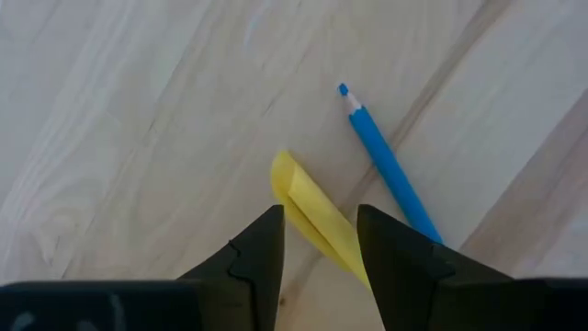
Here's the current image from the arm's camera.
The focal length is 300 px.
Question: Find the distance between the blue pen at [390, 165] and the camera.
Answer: approximately 11.5 centimetres

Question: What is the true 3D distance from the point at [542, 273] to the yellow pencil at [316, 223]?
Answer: approximately 8.8 centimetres

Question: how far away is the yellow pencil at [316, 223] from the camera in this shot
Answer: approximately 12.0 centimetres

